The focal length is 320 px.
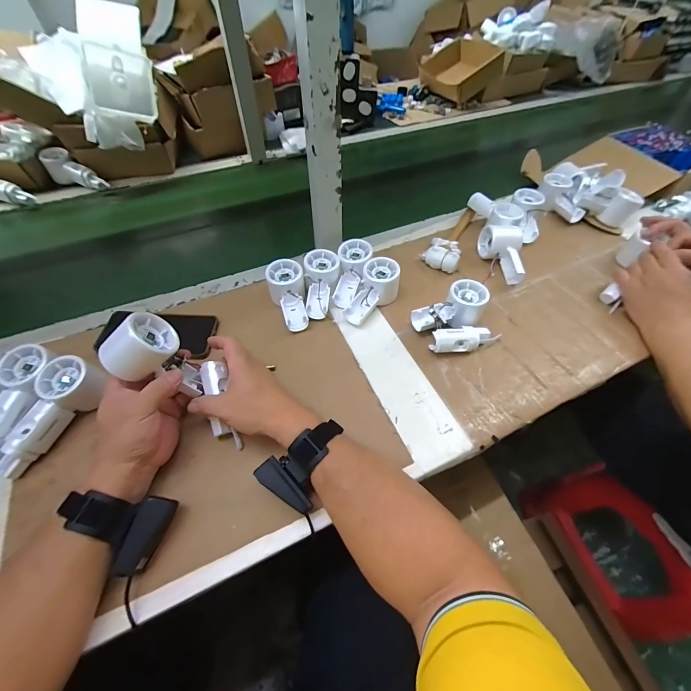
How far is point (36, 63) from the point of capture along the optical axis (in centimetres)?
67.0

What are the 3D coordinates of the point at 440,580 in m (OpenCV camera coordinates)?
(0.081, 0.200, 0.274)

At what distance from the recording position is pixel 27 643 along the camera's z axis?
26.1 cm

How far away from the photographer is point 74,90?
703mm

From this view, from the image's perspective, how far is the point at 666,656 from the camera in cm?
83.6

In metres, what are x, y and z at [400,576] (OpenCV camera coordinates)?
(0.049, 0.205, 0.285)

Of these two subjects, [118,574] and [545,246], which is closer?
[118,574]

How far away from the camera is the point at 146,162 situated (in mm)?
782

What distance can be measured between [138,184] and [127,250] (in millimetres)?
164

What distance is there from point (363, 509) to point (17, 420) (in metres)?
0.425

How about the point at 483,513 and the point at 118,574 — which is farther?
the point at 483,513

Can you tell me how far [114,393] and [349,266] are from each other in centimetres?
37.3

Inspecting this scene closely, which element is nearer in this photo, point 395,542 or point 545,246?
point 395,542

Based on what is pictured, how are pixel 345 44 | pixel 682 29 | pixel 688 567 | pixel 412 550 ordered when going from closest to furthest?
1. pixel 412 550
2. pixel 688 567
3. pixel 345 44
4. pixel 682 29

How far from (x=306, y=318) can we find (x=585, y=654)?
668mm

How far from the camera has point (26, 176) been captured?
0.737 m

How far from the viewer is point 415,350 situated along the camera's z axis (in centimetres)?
49.0

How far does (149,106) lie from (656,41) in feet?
5.879

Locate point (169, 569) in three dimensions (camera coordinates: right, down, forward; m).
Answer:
(-0.188, 0.239, 0.344)

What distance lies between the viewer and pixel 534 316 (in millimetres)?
539

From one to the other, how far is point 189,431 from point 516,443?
1.055 m

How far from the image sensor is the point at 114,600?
0.317m

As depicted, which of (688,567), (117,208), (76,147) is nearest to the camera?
(688,567)
